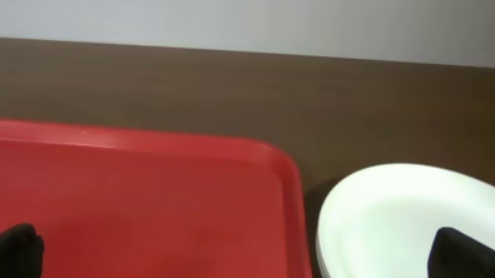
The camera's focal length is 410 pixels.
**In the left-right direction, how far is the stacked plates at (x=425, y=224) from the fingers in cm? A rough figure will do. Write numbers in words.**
Right fifteen centimetres.

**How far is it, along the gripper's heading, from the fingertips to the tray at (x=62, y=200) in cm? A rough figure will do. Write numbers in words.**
Nineteen centimetres.

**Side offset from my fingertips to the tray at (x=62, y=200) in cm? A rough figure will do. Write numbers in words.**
Left fourteen centimetres.

